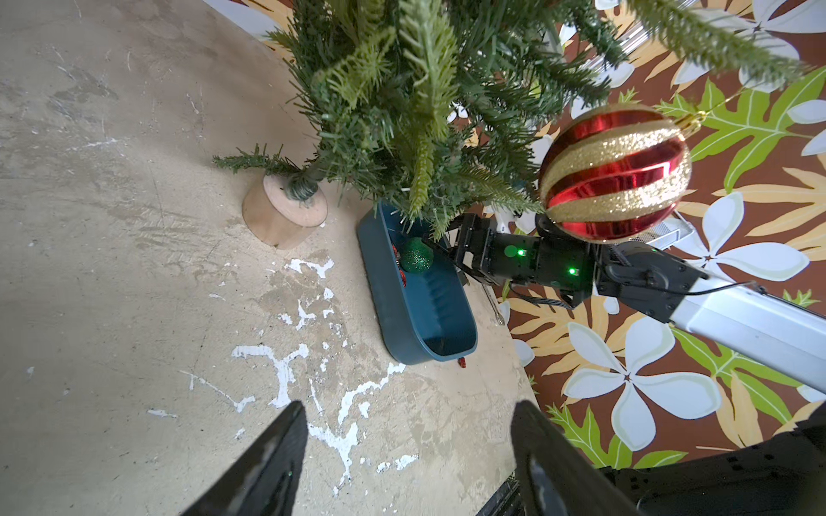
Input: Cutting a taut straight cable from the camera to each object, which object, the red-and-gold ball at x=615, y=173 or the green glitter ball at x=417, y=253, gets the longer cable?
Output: the green glitter ball
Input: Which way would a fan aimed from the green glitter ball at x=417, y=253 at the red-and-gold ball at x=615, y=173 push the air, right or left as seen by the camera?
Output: right
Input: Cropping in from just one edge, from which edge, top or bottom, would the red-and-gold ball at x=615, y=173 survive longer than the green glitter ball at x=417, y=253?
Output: bottom
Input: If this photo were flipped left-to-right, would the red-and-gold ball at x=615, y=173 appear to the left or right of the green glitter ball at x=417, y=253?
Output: left
